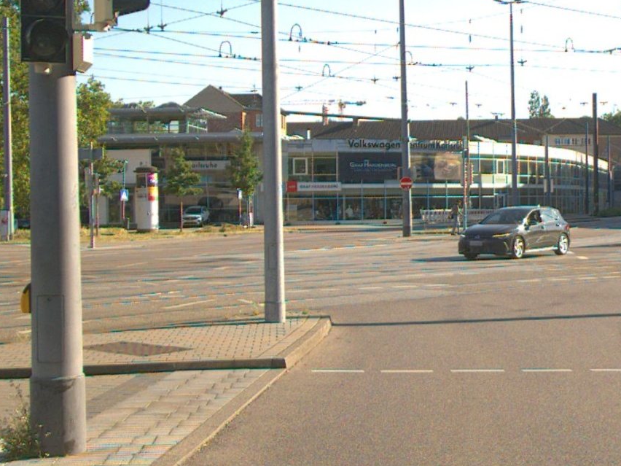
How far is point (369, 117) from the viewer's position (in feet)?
186

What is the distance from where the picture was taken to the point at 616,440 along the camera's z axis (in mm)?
7921

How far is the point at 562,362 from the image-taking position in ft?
39.3

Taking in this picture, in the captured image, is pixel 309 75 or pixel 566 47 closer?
pixel 566 47

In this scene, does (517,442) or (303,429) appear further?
(303,429)

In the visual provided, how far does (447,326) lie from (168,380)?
5.62 meters

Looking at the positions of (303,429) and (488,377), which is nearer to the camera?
(303,429)

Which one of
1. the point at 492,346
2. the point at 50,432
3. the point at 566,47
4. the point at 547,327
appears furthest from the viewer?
the point at 566,47

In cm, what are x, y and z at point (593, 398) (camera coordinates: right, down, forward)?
(239, 134, 979)

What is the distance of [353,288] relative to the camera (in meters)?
22.4

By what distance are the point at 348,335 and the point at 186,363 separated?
3406 millimetres

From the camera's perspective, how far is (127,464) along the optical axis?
23.7 feet

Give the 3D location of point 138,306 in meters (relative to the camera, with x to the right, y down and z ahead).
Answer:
(-2.70, 1.12, 19.25)

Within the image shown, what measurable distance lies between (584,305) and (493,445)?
11034mm

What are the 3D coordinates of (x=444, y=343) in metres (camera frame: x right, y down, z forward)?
(1.57, 1.23, 13.74)

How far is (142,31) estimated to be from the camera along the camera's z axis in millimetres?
27527

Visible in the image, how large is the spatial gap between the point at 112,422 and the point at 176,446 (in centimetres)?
112

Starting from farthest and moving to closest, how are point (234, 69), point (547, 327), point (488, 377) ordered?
point (234, 69) → point (547, 327) → point (488, 377)

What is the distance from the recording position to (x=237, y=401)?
959 centimetres

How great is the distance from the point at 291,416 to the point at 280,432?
0.57 meters

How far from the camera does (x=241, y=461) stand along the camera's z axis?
7.49m

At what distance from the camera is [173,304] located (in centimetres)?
1954

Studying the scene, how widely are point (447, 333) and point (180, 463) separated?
7853mm
